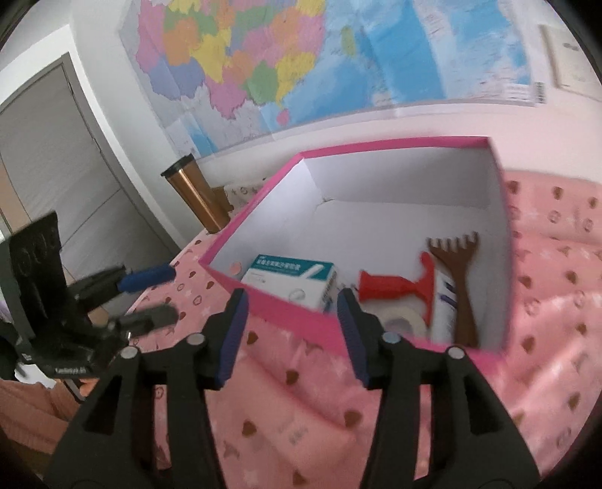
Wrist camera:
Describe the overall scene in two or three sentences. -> An open white box with a pink rim sits on a pink patterned cloth, holding a small carton, a red object, a brown fork-like item and a few other things. A colourful map hangs on the wall behind it, and a grey door is at the left. Black gripper fingers reach in from the bottom, and another black device is at the left edge.
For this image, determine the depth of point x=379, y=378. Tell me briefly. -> I'd estimate 6 centimetres.
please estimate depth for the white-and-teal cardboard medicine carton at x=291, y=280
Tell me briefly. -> Looks like 26 centimetres.
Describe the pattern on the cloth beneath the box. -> small dark hearts and other little motifs on pink
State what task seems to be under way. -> putting items into or taking them out of a box
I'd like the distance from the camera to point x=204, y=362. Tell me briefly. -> Its depth is about 7 centimetres.
